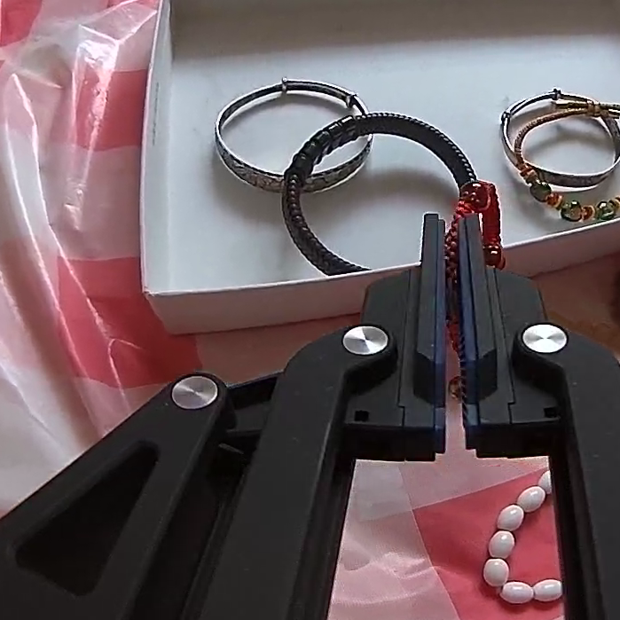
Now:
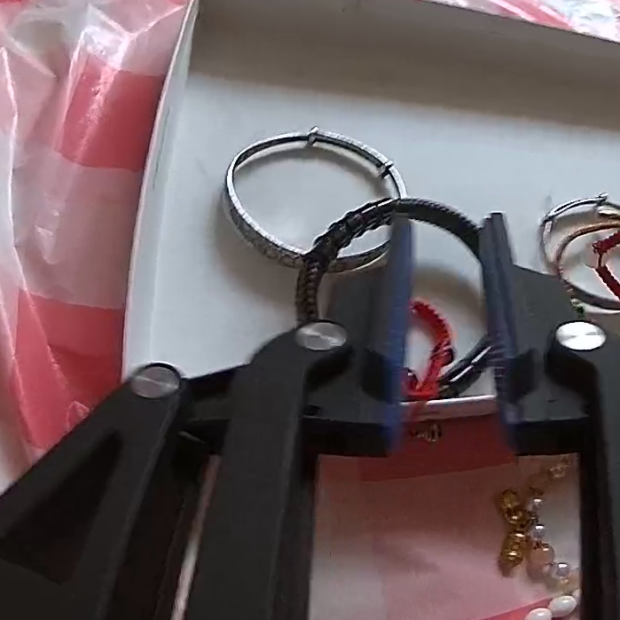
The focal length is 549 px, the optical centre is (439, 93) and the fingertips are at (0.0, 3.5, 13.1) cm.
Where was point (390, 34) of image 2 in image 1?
out of view
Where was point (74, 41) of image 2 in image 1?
[72, 56]
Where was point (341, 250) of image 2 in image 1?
[315, 165]
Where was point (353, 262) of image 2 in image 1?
[330, 178]
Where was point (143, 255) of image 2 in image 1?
[151, 212]
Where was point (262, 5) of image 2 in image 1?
out of view
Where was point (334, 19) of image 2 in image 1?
out of view
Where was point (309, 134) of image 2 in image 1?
[280, 84]
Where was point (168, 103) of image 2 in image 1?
[154, 88]
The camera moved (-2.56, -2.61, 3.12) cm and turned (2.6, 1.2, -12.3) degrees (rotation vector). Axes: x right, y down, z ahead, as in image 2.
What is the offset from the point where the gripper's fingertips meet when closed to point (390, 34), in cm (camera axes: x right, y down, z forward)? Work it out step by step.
Match in image 1: out of view, so can't triangulate
Estimated depth: about 26.9 cm
Right of the camera = (x - centre x) * depth / focal length = (390 - 439) * 26.9 / 549 = -2.4 cm
Down from the camera = (y - centre y) * depth / focal length = (34 - 93) * 26.9 / 549 = -2.9 cm
Offset = (right, down, depth) - fingertips = (-2.4, -2.9, 26.9) - (0.0, 3.5, 13.1) = (-2.4, -6.4, 13.8) cm
Would closing now pinch that exact spot? no
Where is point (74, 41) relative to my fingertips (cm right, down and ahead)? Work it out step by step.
Match in image 1: (72, 56)
Lens distortion: too large to triangulate
Estimated depth: about 20.3 cm
Right of the camera: about -16.2 cm
Down from the camera: about -2.3 cm
Offset = (right, down, depth) - fingertips = (-16.2, -2.3, 20.3) - (0.0, 3.5, 13.1) = (-16.2, -5.8, 7.2) cm
Would closing now pinch that exact spot? no
